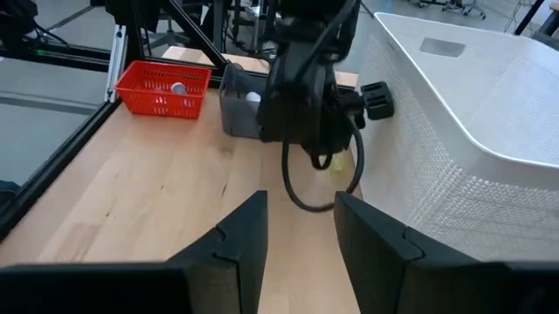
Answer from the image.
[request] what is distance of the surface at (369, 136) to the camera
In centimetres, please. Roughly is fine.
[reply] Roughly 43 cm.
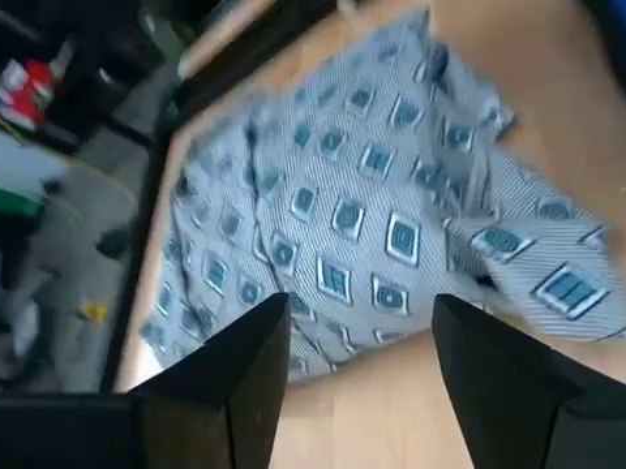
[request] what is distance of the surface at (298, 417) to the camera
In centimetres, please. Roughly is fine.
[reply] Roughly 27 cm.
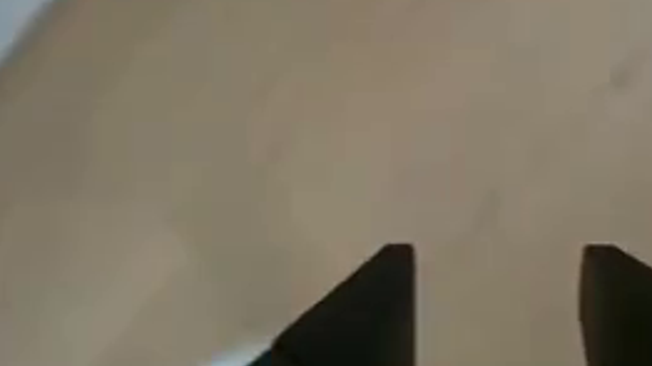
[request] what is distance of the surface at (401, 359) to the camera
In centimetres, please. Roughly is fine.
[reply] Roughly 8 cm.
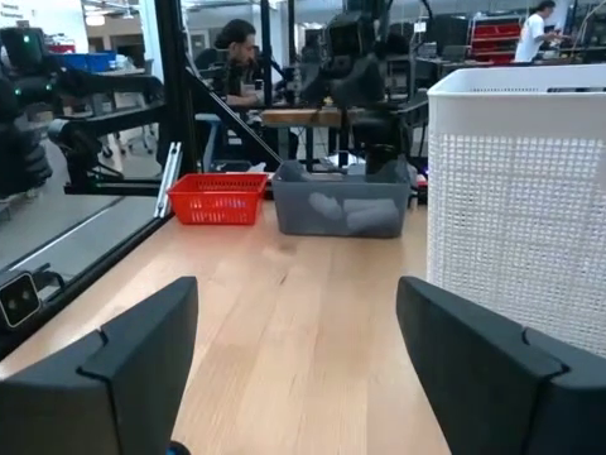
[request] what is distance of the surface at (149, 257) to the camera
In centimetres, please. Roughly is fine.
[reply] Roughly 53 cm.
